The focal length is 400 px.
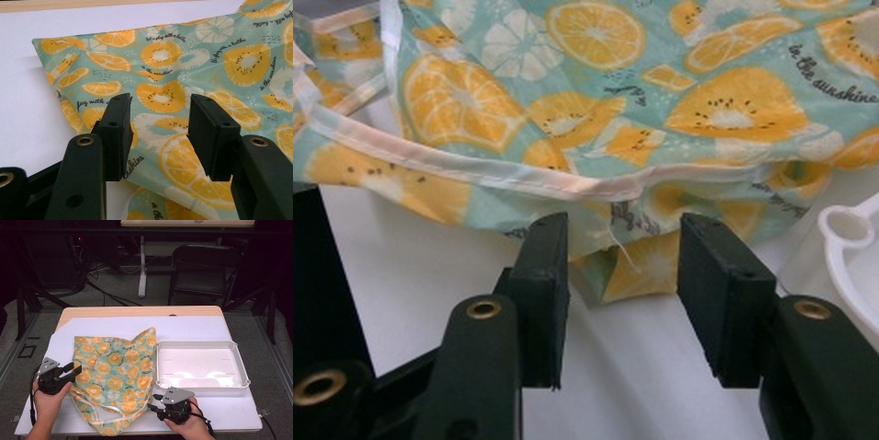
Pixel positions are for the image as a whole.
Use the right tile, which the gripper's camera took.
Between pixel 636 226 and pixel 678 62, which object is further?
pixel 678 62

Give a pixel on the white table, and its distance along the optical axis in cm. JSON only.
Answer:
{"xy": [643, 377], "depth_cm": 14.2}

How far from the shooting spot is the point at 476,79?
0.482 ft

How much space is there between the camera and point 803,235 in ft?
0.573

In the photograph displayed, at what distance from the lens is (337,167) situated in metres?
0.126

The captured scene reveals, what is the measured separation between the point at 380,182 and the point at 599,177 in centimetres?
6.8

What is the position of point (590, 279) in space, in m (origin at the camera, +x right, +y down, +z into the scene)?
(0.002, 0.023, 0.153)

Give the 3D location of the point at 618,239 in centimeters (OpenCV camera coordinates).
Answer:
(1.0, 0.6, 12.5)

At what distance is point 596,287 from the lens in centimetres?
15.2

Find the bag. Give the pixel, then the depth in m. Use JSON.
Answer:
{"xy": [625, 267], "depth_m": 0.142}

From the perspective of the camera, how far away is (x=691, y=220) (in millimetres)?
95

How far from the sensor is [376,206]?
189 mm

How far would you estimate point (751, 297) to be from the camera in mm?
72

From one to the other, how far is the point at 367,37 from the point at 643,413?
0.234 meters

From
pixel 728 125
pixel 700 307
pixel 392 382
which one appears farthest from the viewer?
pixel 728 125

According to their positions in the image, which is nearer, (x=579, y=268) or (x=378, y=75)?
(x=579, y=268)

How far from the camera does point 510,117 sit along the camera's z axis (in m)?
0.136

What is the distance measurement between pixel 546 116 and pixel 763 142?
0.095 metres

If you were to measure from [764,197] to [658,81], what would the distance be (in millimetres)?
76
